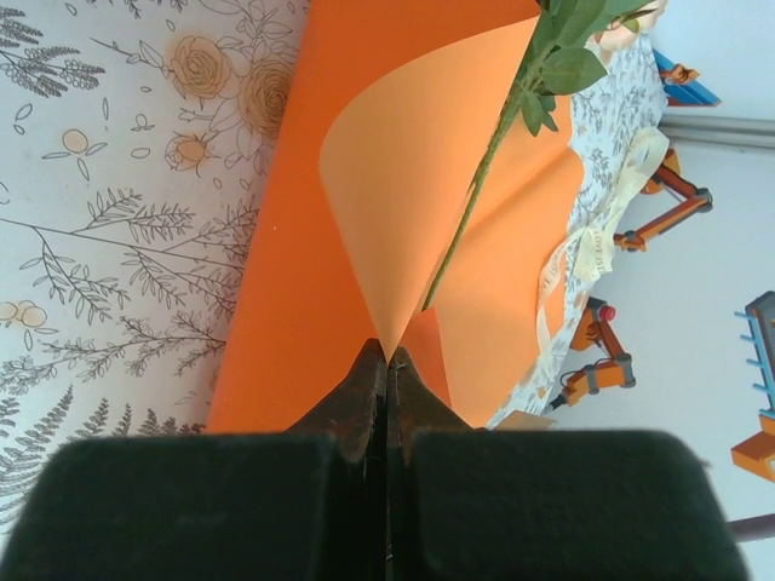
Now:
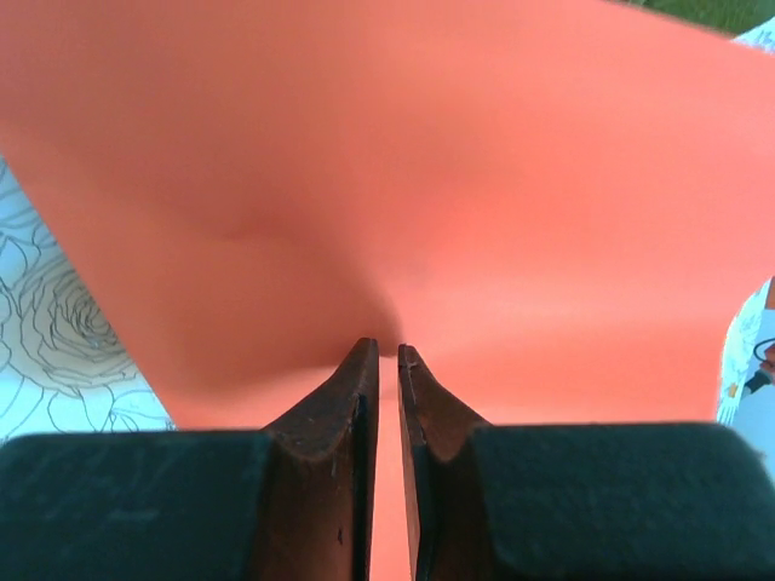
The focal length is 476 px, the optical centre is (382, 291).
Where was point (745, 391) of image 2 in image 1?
[549, 408]
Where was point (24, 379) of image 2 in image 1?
[238, 108]
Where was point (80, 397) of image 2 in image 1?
[251, 132]
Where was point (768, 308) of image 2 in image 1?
[574, 349]
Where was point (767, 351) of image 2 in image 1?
[567, 380]
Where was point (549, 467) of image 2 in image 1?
on the gripper
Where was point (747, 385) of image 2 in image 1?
[551, 404]
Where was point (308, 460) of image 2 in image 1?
on the gripper
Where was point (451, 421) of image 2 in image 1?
on the gripper
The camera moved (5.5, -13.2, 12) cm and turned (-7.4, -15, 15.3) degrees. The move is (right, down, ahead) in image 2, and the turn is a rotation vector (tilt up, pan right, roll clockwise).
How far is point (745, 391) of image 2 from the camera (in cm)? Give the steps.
Same point in image 1: (549, 408)
Lens distortion: small
Corrected for the turn = (549, 408) rotated by (7.4, 15, -15.3) degrees = (722, 285)
Shift in y = 285 - 391 = -106 px
Pixels from centre = 285 - 291 = -6 px
Depth = (focal length * move down - pixels from centre * move ahead) / shift = (476 * (-13.2) - (-6) * 12) / (-106) = (-6283.2 - (-72)) / (-106) = -6211.2 / (-106) = 58.6 cm
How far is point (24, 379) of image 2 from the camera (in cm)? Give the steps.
Same point in image 1: (238, 108)
Lens distortion: small
Corrected for the turn = (238, 108) rotated by (7.4, 15, -15.3) degrees = (311, 76)
Shift in y = 76 - 379 = -303 px
Pixels from centre = 76 - 291 = -215 px
Depth = (focal length * move down - pixels from centre * move ahead) / shift = (476 * (-13.2) - (-215) * 12) / (-303) = (-6283.2 - (-2580)) / (-303) = -3703.2 / (-303) = 12.2 cm
